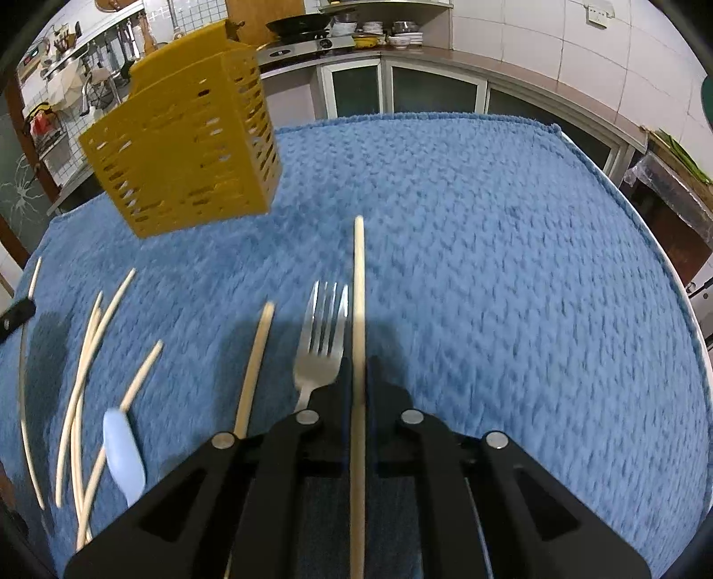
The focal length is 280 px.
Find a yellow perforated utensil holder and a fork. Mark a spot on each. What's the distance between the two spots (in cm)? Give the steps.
Yellow perforated utensil holder: at (186, 153), depth ≈ 14.9 cm
Fork: at (317, 360), depth ≈ 13.1 cm
Gap across the image ≈ 16.7 cm
Depth gap = 14.9 - 13.1 = 1.8 cm
Total distance = sqrt(gap across the image^2 + depth gap^2) = sqrt(16.7^2 + 1.8^2) = 16.8 cm
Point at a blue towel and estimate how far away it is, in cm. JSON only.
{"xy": [526, 306], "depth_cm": 13.9}
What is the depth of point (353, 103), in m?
1.039
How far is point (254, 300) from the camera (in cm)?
15.4
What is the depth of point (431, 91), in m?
0.859
